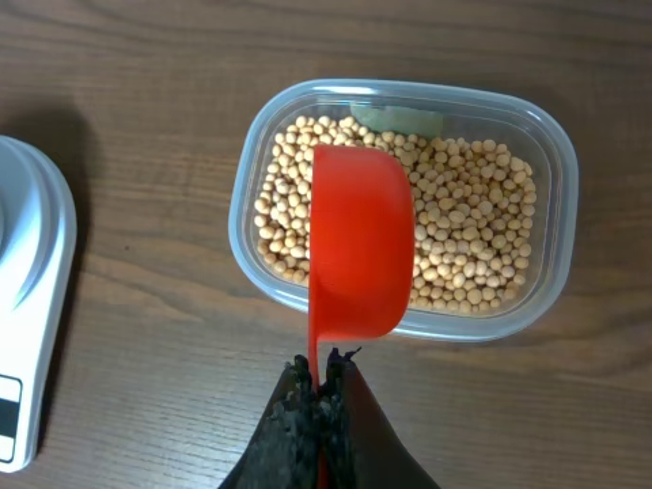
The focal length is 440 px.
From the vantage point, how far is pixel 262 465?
0.062 m

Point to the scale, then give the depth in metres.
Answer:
(7,338), 0.279 metres

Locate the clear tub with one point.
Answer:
(406,101)

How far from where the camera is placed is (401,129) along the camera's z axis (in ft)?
0.781

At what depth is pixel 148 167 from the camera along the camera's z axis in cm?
31.1

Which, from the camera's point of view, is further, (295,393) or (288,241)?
(288,241)

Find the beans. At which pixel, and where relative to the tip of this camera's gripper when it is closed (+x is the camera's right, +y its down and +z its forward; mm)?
[467, 238], offset (74, -37, 125)

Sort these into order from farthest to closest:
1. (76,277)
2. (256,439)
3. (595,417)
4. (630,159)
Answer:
(76,277), (630,159), (595,417), (256,439)

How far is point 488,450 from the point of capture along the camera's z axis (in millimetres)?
254

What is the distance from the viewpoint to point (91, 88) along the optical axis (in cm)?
32.9

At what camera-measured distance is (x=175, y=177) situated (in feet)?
1.007

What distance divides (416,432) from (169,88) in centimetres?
28.7

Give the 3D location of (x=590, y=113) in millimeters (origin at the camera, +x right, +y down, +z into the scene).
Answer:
(163, -81, 277)

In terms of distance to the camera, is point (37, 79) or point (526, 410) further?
point (37, 79)

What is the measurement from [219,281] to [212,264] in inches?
0.51

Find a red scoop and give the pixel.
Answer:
[356, 258]

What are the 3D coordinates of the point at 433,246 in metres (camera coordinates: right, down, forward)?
(0.054, 0.001, 0.222)

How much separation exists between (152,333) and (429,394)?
182 millimetres

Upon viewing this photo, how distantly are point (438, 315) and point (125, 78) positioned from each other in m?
0.285

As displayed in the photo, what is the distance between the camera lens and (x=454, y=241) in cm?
22.0

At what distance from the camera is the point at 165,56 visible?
32.4cm
